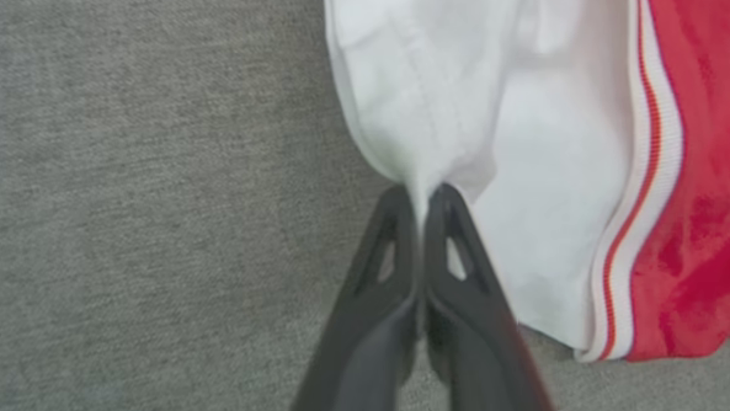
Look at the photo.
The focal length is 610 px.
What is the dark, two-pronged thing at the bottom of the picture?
It is your gripper, with its two fingers close together.
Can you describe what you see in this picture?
Your dark gripper is pinching a fold of white fabric, part of a white and red cloth item with striped trim lying on a grey textured surface.
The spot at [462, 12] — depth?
It's 13.2cm away.
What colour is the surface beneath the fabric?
Grey
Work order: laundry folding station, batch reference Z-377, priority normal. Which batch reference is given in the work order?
The batch reference is Z-377.
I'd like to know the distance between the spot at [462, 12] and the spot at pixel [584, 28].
It comes to 3.4cm.
